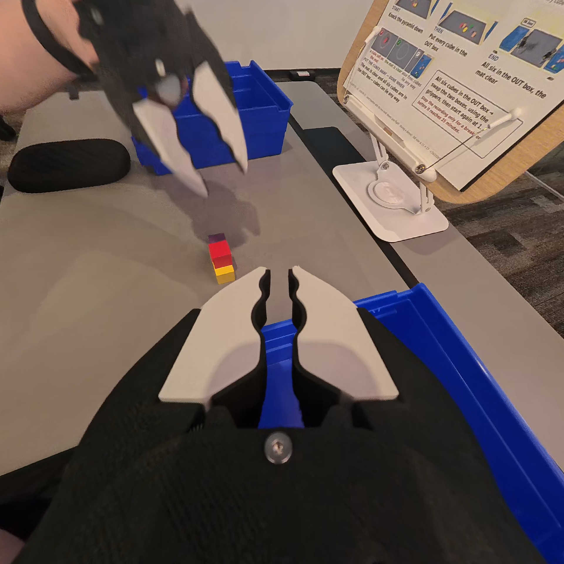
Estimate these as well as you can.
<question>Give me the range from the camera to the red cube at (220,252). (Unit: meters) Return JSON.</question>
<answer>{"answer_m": 0.316}</answer>
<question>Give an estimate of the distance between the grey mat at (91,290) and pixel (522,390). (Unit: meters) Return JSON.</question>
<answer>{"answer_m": 0.587}</answer>
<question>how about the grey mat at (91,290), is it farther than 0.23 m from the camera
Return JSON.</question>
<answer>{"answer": true}</answer>
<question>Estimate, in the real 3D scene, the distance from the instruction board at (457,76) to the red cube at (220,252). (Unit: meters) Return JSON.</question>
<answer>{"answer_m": 0.353}</answer>
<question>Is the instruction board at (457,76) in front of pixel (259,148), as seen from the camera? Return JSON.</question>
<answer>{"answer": true}</answer>
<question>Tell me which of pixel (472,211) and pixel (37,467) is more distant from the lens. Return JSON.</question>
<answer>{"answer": "pixel (472,211)"}</answer>
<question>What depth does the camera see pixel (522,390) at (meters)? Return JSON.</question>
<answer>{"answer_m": 0.307}</answer>
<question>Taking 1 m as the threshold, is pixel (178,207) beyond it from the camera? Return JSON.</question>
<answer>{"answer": false}</answer>
